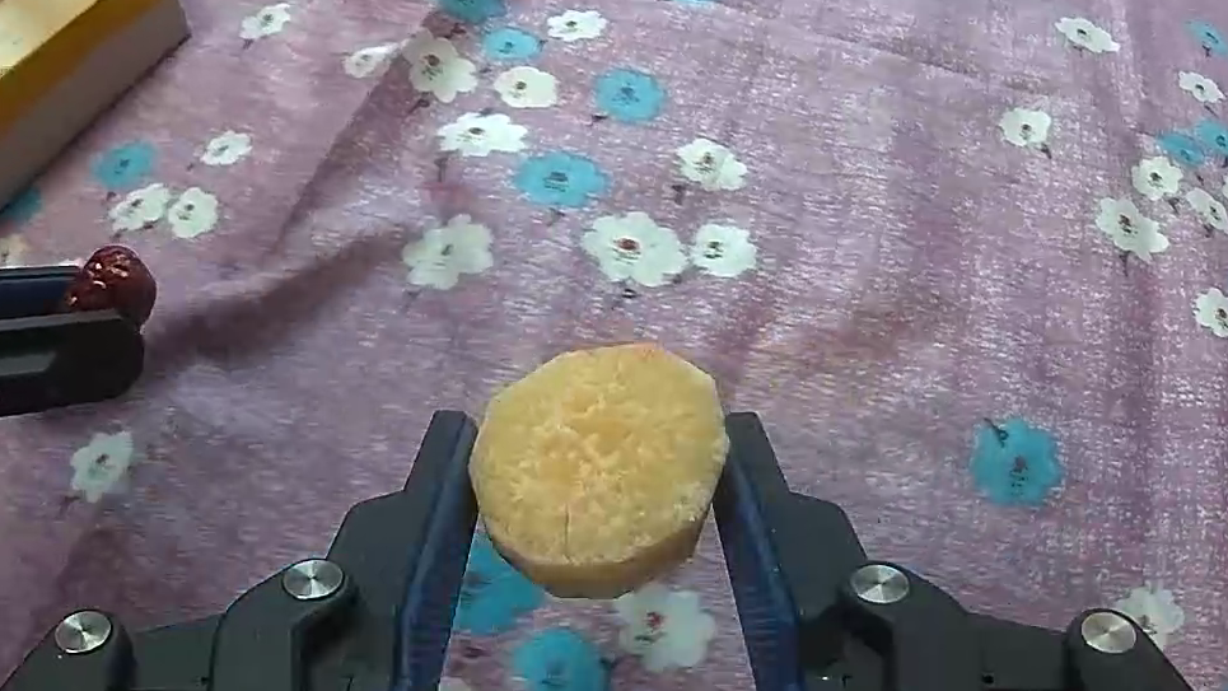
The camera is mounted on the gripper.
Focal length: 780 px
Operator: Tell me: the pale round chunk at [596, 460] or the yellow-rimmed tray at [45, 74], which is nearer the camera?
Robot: The pale round chunk, it seems.
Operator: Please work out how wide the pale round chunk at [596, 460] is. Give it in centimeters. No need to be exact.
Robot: Maybe 4 centimeters.
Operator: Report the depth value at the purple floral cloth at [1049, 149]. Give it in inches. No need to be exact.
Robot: The depth is 9 inches.
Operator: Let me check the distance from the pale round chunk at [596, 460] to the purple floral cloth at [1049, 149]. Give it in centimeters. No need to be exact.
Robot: Roughly 19 centimeters in a straight line.
